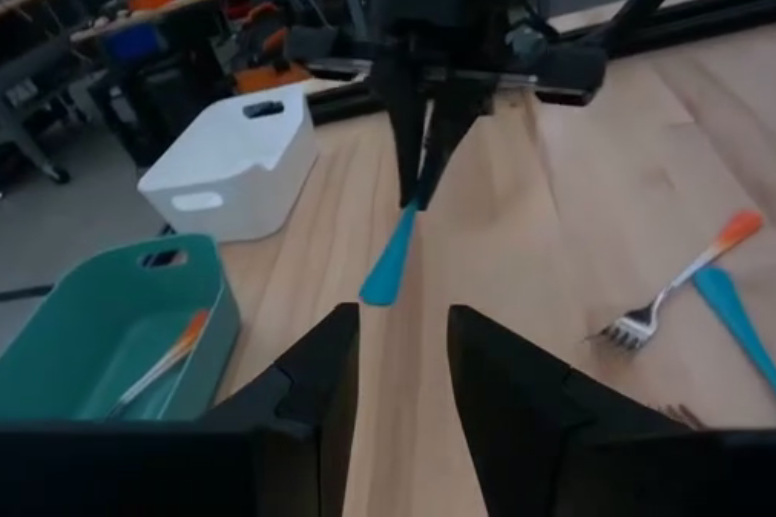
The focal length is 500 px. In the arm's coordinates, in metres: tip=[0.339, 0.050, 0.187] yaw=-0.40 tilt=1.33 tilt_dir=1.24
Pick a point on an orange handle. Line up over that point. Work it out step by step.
Orange handle: at (743, 224)
Going straight down, the gripper lands: below the image
Offset right in the image ≈ 0.211 m
Offset up in the image ≈ 0.211 m
Image right, in the arm's axes = (cos(yaw), sin(yaw)) = (cos(-0.40), sin(-0.40)) = (0.921, -0.389)
Image up, in the arm's axes = (-sin(yaw), cos(yaw)) = (0.389, 0.921)
Move = offset right * image right + offset up * image up = 0.211 * (0.921, -0.389) + 0.211 * (0.389, 0.921) = (0.276, 0.112) m
Goal = tip + move = (0.339, 0.050) + (0.276, 0.112) = (0.615, 0.162) m
Distance to move = sqrt(0.276^2 + 0.112^2) = 0.298 m
Lined up before the move (within 0.02 m)? 0.298 >= 0.02, so no
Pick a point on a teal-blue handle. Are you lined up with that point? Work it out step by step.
Teal-blue handle: at (712, 281)
Going straight down, the gripper lands: below the image
Offset right in the image ≈ 0.168 m
Offset up in the image ≈ 0.168 m
Image right, in the arm's axes = (cos(yaw), sin(yaw)) = (cos(-0.40), sin(-0.40)) = (0.921, -0.389)
Image up, in the arm's axes = (-sin(yaw), cos(yaw)) = (0.389, 0.921)
Move = offset right * image right + offset up * image up = 0.168 * (0.921, -0.389) + 0.168 * (0.389, 0.921) = (0.220, 0.089) m
Goal = tip + move = (0.339, 0.050) + (0.220, 0.089) = (0.559, 0.139) m
Distance to move = sqrt(0.220^2 + 0.089^2) = 0.237 m
Lined up (within 0.02 m)? 0.237 >= 0.02, so no
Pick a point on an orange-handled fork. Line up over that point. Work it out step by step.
Orange-handled fork: at (631, 330)
Going straight down, the gripper lands: below the image
Offset right in the image ≈ 0.107 m
Offset up in the image ≈ 0.143 m
Image right, in the arm's axes = (cos(yaw), sin(yaw)) = (cos(-0.40), sin(-0.40)) = (0.921, -0.389)
Image up, in the arm's axes = (-sin(yaw), cos(yaw)) = (0.389, 0.921)
Move = offset right * image right + offset up * image up = 0.107 * (0.921, -0.389) + 0.143 * (0.389, 0.921) = (0.154, 0.090) m
Goal = tip + move = (0.339, 0.050) + (0.154, 0.090) = (0.493, 0.140) m
Distance to move = sqrt(0.154^2 + 0.090^2) = 0.178 m
Lined up before the move (within 0.02 m)? 0.178 >= 0.02, so no
